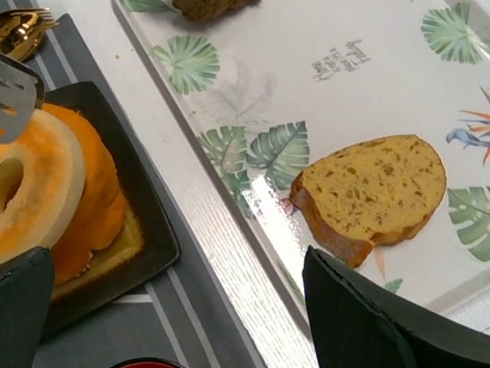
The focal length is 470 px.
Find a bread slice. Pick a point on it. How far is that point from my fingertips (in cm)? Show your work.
Where the fingertips would meet: pixel (177, 260), depth: about 14.9 cm
Bread slice: pixel (372, 194), depth: about 36.5 cm
Forward = object depth - fingertip depth = 36.5 - 14.9 = 21.6 cm
Right of the fingertips: about 14.4 cm
Down from the fingertips: about -2.7 cm
Total distance = sqrt(forward^2 + right^2 + down^2) = sqrt(21.6^2 + 14.4^2 + (-2.7)^2) = 26.1 cm
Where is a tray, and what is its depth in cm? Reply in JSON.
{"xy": [365, 44], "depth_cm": 44.6}
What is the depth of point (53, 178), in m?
0.269
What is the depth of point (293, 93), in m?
0.430
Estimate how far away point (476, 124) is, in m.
0.410
